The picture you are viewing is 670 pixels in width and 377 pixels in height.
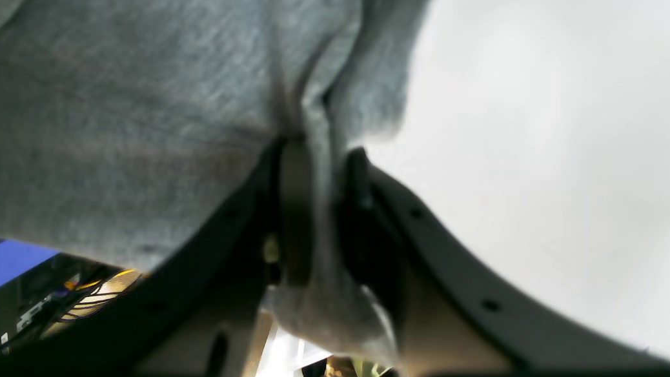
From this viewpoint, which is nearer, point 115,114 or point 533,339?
point 533,339

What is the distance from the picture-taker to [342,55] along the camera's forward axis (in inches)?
4.31

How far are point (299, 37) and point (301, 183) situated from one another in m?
0.049

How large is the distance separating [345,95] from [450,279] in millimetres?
65

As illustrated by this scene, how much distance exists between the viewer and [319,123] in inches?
4.27

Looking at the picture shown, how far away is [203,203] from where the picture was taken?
12.8 cm

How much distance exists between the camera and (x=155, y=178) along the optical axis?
4.93 inches

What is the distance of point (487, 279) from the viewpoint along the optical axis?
0.215 ft

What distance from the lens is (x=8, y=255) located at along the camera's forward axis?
272 millimetres

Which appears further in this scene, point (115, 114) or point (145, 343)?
point (115, 114)

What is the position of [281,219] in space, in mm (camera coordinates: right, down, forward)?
(-14, 8, 93)

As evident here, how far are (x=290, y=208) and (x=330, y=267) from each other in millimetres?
23

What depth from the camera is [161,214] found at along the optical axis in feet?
0.423

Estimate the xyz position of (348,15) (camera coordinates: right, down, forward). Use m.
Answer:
(0.004, -0.054, 0.109)

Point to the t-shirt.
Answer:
[123,89]

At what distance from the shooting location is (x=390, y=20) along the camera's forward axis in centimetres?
10.8
